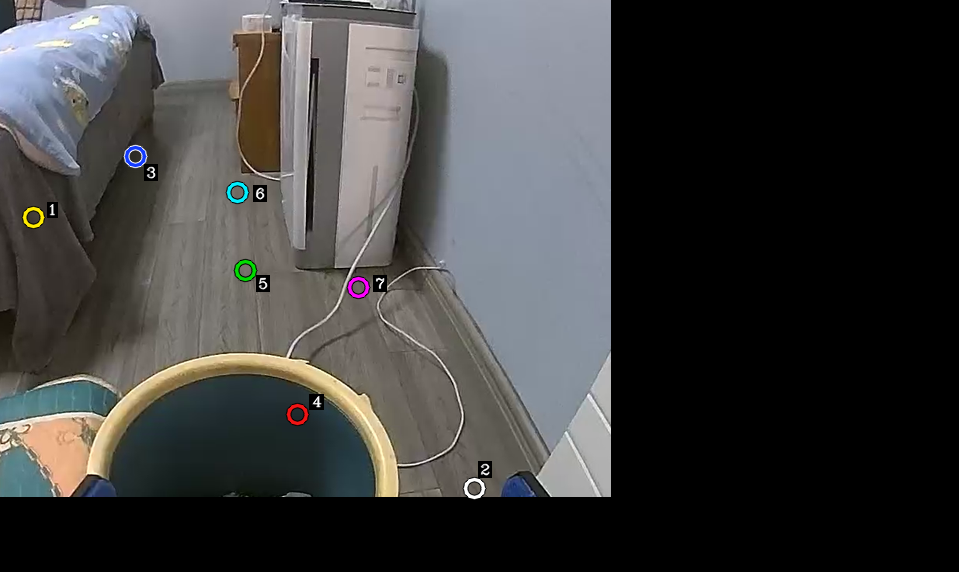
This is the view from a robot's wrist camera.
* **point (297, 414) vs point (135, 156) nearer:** point (297, 414)
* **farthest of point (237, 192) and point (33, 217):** point (237, 192)
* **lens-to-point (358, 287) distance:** 105.8 cm
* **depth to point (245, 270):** 111.1 cm
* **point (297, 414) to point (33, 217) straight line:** 62.8 cm
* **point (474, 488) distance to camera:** 60.6 cm
